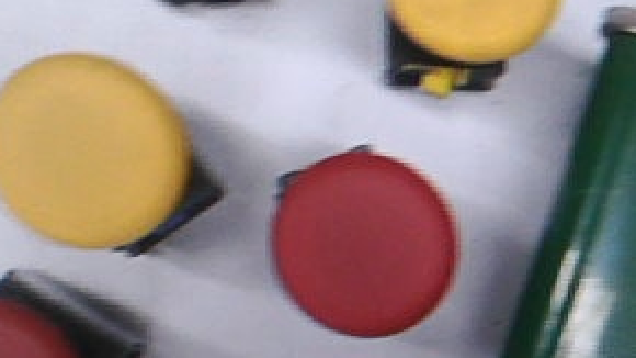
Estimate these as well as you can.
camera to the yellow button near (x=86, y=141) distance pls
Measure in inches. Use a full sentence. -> In camera coordinates, the yellow button near (x=86, y=141) has a depth of 8.2 in.
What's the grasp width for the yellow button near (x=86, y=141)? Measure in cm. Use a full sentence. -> In reality, the yellow button near (x=86, y=141) is 3.8 cm wide.
